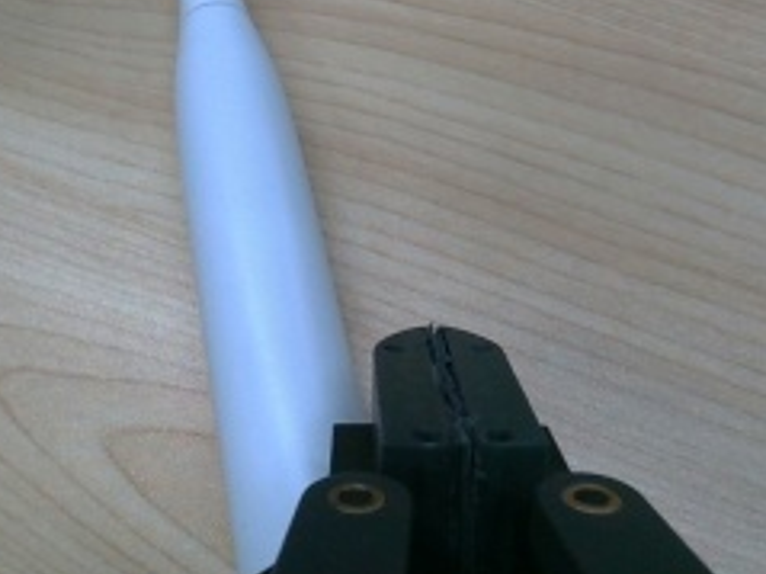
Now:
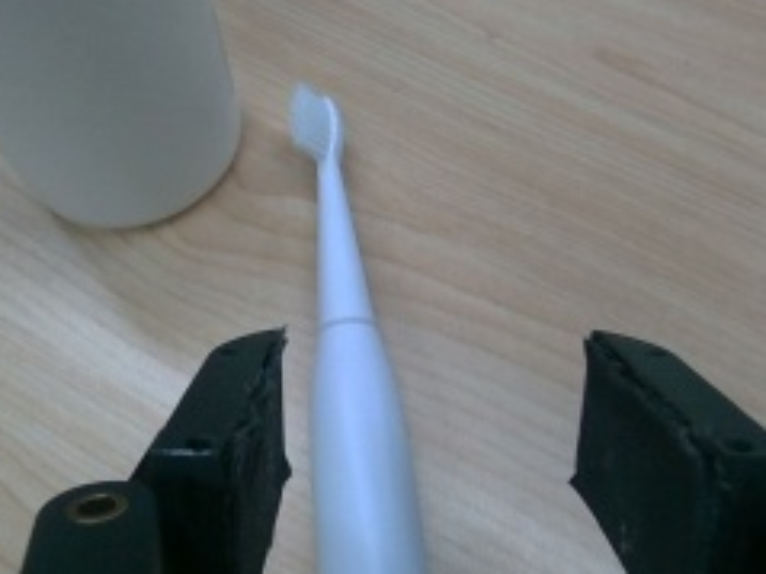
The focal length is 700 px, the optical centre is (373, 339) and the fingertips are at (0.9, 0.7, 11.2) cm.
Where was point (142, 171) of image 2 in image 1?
out of view
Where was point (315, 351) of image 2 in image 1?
[177, 42]
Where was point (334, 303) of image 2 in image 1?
out of view
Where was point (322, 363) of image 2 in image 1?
[184, 52]
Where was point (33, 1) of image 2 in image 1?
out of view
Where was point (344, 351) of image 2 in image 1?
[210, 36]
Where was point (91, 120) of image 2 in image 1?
out of view
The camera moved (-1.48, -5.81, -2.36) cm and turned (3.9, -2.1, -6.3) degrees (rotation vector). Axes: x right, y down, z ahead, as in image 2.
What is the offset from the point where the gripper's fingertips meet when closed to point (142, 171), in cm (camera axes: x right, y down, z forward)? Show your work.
Same point in image 1: out of view, so can't triangulate
Depth ~ 19.1 cm
Right of the camera = (x - centre x) * depth / focal length = (142 - 373) * 19.1 / 700 = -6.3 cm
Down from the camera = (y - centre y) * depth / focal length = (171 - 339) * 19.1 / 700 = -4.6 cm
From the fingertips = (right, down, depth) - fingertips = (-6.3, -4.6, 19.1) - (0.9, 0.7, 11.2) = (-7.2, -5.3, 7.9) cm
Between the fingers? no
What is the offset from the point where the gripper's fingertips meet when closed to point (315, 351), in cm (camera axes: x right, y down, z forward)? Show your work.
Same point in image 1: (177, 42)
Lens distortion: small
With the camera's turn undone = (177, 42) rotated by (-3.9, 2.1, 6.3) degrees = (239, 81)
Shift in y = 81 - 351 = -270 px
Pixels from centre = 81 - 339 = -258 px
Depth = (focal length * move down - pixels from centre * move ahead) / shift = (700 * (-5.81) - (-258) * (-2.36)) / (-270) = (-4067 - 608.88) / (-270) = -4675.88 / (-270) = 17.3 cm
Right of the camera = (x - centre x) * depth / focal length = (315 - 373) * 17.3 / 700 = -1.4 cm
Down from the camera = (y - centre y) * depth / focal length = (351 - 339) * 17.3 / 700 = 0.3 cm
From the fingertips = (right, down, depth) - fingertips = (-1.4, 0.3, 17.3) - (0.9, 0.7, 11.2) = (-2.3, -0.4, 6.1) cm
Between the fingers? no
